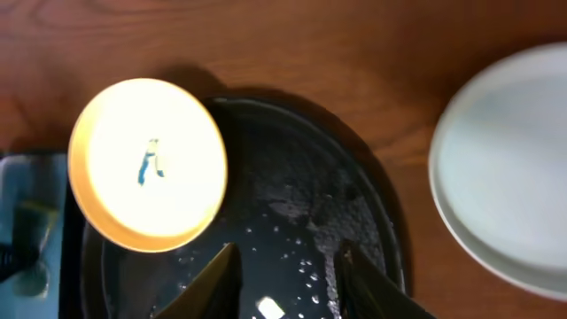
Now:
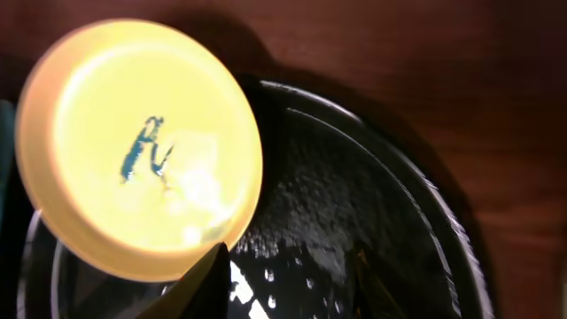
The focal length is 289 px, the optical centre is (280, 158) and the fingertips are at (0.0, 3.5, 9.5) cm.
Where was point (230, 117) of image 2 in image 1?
[199, 126]
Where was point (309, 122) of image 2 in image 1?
[254, 121]
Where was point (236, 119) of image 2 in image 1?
[203, 126]
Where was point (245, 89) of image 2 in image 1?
[208, 107]
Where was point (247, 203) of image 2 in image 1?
[221, 186]
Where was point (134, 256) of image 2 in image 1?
[156, 241]
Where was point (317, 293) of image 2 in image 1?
[282, 234]
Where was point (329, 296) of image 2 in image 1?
[290, 235]
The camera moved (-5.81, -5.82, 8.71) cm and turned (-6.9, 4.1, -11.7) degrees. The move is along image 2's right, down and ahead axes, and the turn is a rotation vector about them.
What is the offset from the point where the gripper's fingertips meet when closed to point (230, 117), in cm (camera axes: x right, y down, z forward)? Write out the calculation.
Same point in image 1: (199, 126)
Lens distortion: small
Corrected for the turn = (199, 126) rotated by (6.9, -4.1, 11.7) degrees = (186, 70)
Disparity in y = 70 - 117 = -47 px
Pixels from centre = 70 - 158 = -88 px
Depth = (focal length · move down - pixels from centre · move ahead) / disparity = (289 · (-5.82) - (-88) · 8.71) / (-47) = (-1681.98 - (-766.48)) / (-47) = -915.5 / (-47) = 19.5 cm
Right of the camera = (x - centre x) · depth / focal length = (230 - 280) · 19.5 / 289 = -3.4 cm
Down from the camera = (y - centre y) · depth / focal length = (117 - 158) · 19.5 / 289 = -2.8 cm
Offset = (right, down, depth) - fingertips = (-3.4, -2.8, 19.5) - (0.0, 3.5, 9.5) = (-3.4, -6.3, 10.0) cm
Between the fingers? no
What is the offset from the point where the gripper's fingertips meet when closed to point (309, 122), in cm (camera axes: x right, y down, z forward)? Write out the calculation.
Same point in image 1: (254, 121)
Lens distortion: small
Corrected for the turn = (254, 121) rotated by (6.9, -4.1, 11.7) degrees = (244, 78)
Disparity in x = 244 - 309 = -65 px
Pixels from centre = 244 - 280 = -36 px
Depth = (focal length · move right - pixels from centre · move ahead) / disparity = (289 · (-5.81) - (-36) · 8.71) / (-65) = (-1679.09 - (-313.56)) / (-65) = -1365.53 / (-65) = 21.0 cm
Right of the camera = (x - centre x) · depth / focal length = (309 - 280) · 21.0 / 289 = 2.1 cm
Down from the camera = (y - centre y) · depth / focal length = (122 - 158) · 21.0 / 289 = -2.6 cm
Offset = (right, down, depth) - fingertips = (2.1, -2.6, 21.0) - (0.0, 3.5, 9.5) = (2.1, -6.1, 11.5) cm
Between the fingers? no
